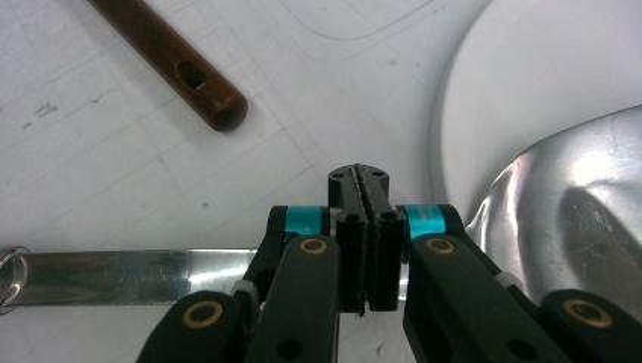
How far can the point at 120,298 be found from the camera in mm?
98

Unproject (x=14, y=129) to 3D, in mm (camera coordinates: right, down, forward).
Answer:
(-129, -22, 137)

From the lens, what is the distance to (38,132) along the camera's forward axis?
0.137 meters

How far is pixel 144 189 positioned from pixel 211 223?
0.101 feet

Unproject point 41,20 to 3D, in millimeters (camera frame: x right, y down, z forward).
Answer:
(-129, -74, 151)

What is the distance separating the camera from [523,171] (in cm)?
11.6

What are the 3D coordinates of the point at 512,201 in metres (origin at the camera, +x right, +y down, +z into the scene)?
(0.066, 0.007, 0.114)

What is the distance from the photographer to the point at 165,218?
0.414 feet

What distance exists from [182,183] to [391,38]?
108 millimetres

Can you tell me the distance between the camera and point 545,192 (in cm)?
11.4

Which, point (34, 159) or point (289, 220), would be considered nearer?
point (289, 220)

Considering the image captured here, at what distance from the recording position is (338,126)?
0.134 meters

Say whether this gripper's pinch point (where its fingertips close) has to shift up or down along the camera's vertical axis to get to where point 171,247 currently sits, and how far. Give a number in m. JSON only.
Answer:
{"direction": "down", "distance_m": 0.019}

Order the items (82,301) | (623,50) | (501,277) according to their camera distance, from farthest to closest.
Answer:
(623,50), (82,301), (501,277)

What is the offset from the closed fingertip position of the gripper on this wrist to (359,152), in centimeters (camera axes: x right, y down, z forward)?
(0.6, -1.8, 1.9)

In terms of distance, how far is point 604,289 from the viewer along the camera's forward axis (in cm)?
9.9

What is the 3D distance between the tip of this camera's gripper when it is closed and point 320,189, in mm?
18

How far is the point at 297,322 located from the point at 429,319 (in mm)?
31

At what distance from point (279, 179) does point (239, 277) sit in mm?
43

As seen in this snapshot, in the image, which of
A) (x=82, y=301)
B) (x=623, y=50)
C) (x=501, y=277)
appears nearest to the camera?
(x=501, y=277)

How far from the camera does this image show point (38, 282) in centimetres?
10.0

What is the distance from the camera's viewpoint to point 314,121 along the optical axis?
135 mm

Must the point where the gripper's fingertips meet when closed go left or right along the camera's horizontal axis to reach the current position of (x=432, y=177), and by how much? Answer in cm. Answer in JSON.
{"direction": "right", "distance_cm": 3.4}

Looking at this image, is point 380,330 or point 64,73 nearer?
point 380,330

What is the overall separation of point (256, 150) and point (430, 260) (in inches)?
3.42

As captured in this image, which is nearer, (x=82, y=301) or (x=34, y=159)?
(x=82, y=301)

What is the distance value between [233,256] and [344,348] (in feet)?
0.168
